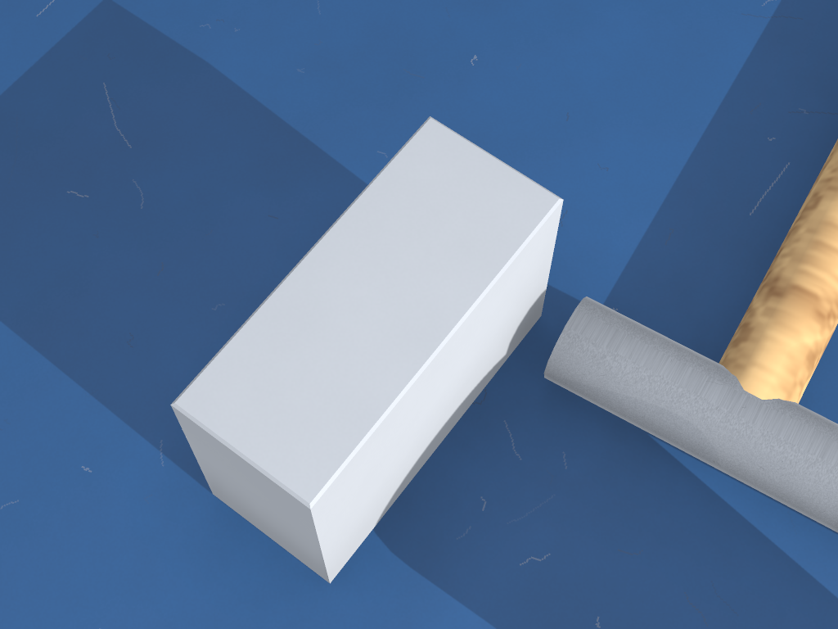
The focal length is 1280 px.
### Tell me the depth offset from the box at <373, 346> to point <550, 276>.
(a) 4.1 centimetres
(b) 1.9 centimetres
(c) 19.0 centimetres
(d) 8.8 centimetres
(d) 8.8 centimetres

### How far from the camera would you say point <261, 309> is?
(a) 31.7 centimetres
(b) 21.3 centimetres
(a) 31.7 centimetres

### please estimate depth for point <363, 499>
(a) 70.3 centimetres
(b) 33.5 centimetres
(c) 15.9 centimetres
(b) 33.5 centimetres

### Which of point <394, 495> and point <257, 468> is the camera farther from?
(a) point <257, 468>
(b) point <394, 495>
(b) point <394, 495>

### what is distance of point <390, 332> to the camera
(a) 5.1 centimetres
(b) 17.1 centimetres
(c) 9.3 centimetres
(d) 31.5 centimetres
(d) 31.5 centimetres

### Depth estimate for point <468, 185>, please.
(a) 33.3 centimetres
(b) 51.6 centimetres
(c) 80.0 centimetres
(a) 33.3 centimetres

